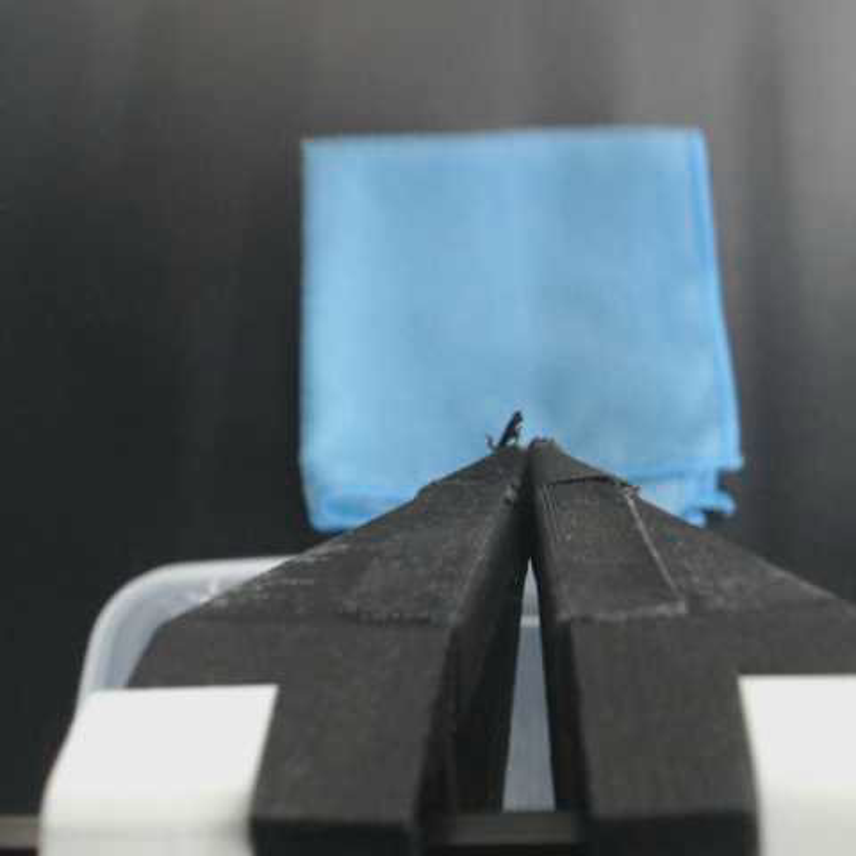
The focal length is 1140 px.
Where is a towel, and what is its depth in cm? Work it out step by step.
Pixel: (516, 304)
Edges: (301, 332), (724, 324)
Span in the image = sqrt((724 - 301)^2 + (332 - 324)^2) = 423 px
Physical span: about 14.8 cm
Distance from the camera = focal length * physical span / span in the image = 1140 * 14.8 / 423 = 39.9 cm
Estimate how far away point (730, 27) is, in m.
0.438
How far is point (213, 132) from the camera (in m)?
0.426
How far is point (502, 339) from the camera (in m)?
0.394
